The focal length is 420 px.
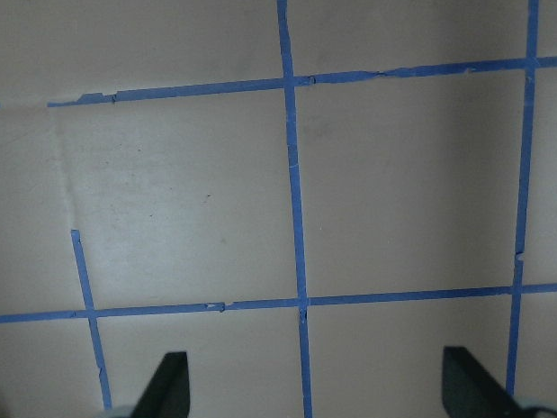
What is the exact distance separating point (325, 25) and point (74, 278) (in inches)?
15.25

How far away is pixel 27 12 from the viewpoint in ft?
1.348

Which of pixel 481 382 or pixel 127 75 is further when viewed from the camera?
pixel 127 75

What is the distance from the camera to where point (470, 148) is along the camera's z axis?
42.4cm

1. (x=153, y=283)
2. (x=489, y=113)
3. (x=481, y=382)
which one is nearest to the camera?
(x=481, y=382)

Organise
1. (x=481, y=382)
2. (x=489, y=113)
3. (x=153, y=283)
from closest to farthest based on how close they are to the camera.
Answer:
(x=481, y=382)
(x=489, y=113)
(x=153, y=283)

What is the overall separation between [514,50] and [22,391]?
2.224 ft

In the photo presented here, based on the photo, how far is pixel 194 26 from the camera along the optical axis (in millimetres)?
407

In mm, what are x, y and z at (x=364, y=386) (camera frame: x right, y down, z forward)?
(104, 213, 499)

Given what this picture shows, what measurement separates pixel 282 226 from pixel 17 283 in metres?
0.315

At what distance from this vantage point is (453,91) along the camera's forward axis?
41.1cm

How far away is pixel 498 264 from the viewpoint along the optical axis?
1.488 ft

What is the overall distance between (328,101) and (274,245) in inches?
6.45

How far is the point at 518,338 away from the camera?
0.475 m

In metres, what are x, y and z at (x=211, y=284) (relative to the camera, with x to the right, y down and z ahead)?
(-0.076, 0.085, 0.474)

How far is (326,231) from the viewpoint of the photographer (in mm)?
453

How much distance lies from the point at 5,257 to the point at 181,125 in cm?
25.6

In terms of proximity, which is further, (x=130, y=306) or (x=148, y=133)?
(x=130, y=306)

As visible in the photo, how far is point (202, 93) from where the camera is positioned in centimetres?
42.3

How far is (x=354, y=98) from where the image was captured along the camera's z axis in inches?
16.43

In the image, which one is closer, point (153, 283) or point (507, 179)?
point (507, 179)

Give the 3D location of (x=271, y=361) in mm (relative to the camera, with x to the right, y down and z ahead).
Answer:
(-9, 181, 496)

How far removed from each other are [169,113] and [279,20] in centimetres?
14.4
